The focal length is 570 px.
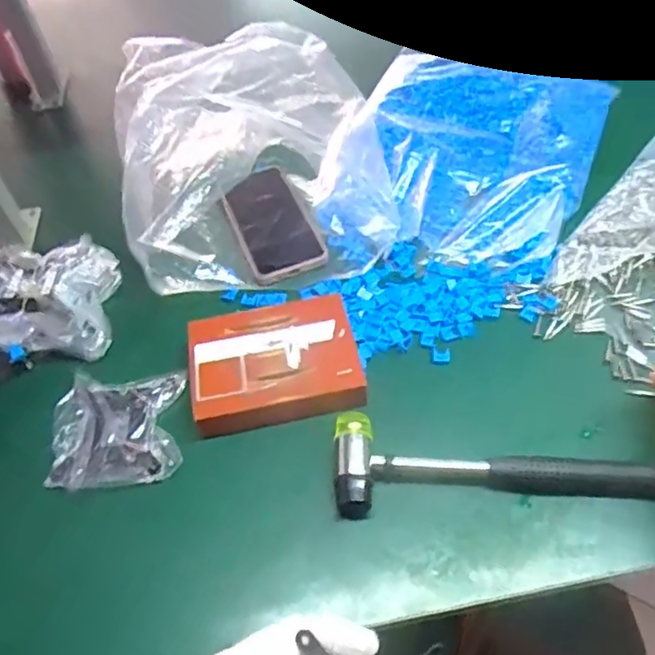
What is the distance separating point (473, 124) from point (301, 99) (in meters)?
0.222

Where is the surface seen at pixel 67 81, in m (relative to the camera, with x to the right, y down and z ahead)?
(-0.392, -0.371, 0.867)

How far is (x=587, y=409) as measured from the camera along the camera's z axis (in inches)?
18.40

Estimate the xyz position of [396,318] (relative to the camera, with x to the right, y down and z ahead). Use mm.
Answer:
(64, -9, 528)

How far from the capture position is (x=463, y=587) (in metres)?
0.389

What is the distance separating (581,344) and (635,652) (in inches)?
19.33

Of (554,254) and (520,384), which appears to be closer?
(520,384)

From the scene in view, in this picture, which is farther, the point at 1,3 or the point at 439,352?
the point at 1,3

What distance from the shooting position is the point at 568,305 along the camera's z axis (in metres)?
0.522

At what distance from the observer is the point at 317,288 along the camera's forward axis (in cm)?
55.6

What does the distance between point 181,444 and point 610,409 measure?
346 mm

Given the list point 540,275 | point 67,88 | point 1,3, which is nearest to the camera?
point 540,275

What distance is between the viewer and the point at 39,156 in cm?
84.8

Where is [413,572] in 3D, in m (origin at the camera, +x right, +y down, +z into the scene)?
(0.059, 0.168, 0.393)

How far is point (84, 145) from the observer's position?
864mm

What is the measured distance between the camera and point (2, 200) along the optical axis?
0.599 meters

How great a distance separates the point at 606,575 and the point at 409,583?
0.429 ft

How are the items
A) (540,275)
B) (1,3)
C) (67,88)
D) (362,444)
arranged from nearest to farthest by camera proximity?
1. (362,444)
2. (540,275)
3. (1,3)
4. (67,88)

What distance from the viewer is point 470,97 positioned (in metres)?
0.686

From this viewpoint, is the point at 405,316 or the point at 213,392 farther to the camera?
the point at 405,316

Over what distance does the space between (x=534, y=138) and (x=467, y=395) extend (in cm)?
33.3

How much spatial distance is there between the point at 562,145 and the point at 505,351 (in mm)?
275

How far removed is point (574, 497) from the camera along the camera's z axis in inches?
16.62
